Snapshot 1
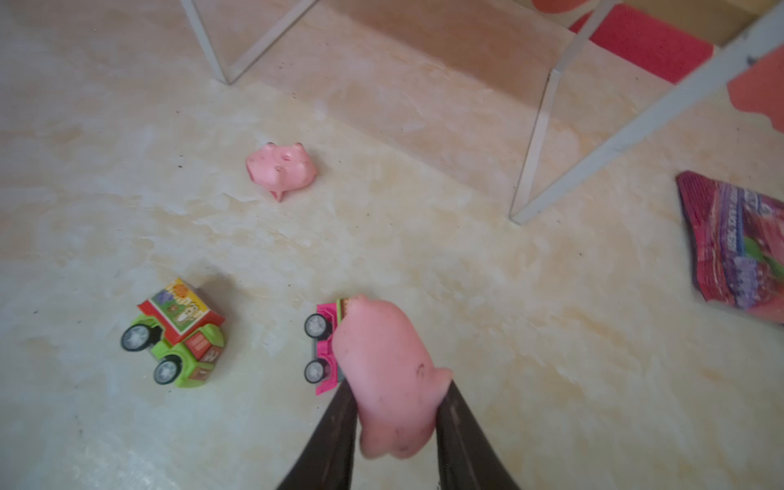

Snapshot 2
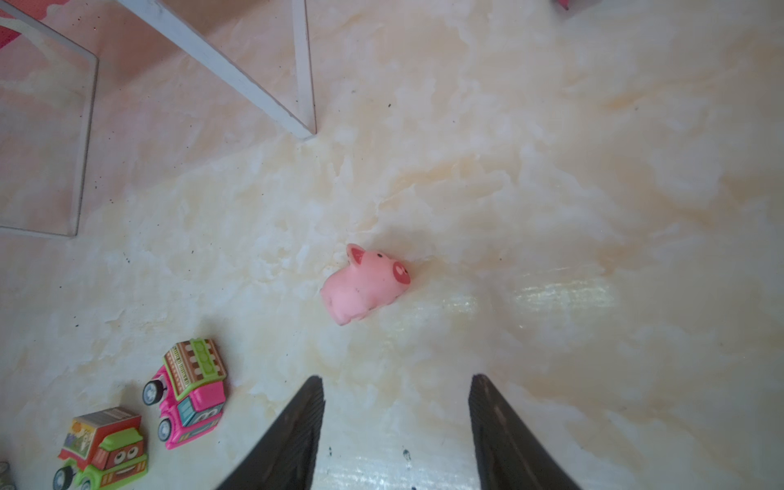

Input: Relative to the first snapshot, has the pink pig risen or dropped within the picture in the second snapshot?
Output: Dropped
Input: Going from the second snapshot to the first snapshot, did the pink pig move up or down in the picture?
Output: Up
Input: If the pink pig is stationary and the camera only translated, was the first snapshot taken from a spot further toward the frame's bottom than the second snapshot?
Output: Yes
